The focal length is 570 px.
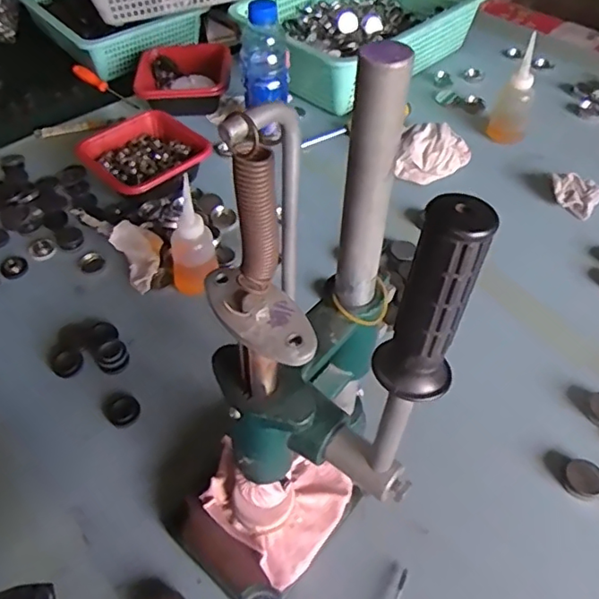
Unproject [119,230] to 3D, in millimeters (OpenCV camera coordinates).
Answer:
(-229, -88, 700)

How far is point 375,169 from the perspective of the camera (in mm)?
314

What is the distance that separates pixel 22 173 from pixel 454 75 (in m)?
0.748

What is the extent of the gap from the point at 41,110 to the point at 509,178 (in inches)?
31.37

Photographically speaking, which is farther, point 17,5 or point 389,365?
point 17,5

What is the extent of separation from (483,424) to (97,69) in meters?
0.834

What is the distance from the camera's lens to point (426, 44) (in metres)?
0.966

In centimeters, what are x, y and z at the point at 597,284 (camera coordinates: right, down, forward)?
(34.9, -2.0, 70.0)

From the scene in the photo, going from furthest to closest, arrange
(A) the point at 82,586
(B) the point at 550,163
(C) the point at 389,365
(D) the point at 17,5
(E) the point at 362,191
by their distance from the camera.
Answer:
1. (D) the point at 17,5
2. (B) the point at 550,163
3. (A) the point at 82,586
4. (E) the point at 362,191
5. (C) the point at 389,365

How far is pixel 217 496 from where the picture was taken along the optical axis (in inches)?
19.27

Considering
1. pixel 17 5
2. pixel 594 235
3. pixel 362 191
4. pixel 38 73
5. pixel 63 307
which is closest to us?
pixel 362 191

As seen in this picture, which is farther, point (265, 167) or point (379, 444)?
point (379, 444)

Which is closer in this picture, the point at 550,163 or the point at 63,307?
the point at 63,307

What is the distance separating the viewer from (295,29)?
102.5 centimetres

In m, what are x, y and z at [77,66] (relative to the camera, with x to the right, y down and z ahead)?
(-0.394, -0.414, 0.951)

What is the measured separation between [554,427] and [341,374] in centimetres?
25.0

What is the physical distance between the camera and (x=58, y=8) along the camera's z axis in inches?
41.15

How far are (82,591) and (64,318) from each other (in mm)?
296

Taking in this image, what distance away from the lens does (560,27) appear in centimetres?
211.8

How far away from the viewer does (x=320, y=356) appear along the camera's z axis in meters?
0.376

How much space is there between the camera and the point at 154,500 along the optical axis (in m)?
0.528

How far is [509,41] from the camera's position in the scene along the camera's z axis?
3.518ft

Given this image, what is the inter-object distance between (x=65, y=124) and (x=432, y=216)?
33.22 inches
